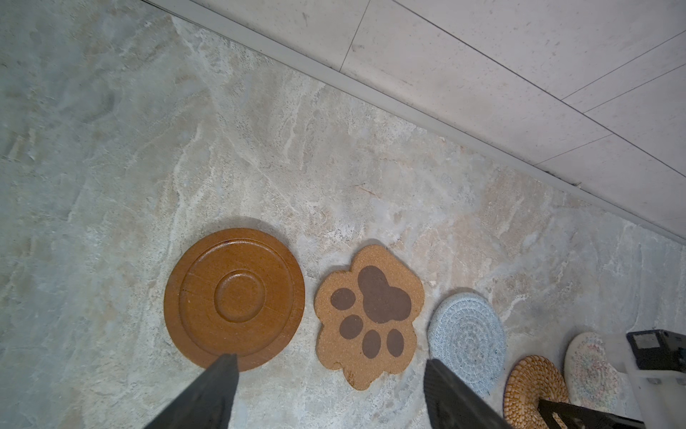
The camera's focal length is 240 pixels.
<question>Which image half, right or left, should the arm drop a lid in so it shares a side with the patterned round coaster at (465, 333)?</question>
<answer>Right</answer>
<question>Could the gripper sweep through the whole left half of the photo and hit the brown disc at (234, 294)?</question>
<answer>Yes</answer>
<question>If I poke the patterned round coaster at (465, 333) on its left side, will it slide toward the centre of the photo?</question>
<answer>No</answer>
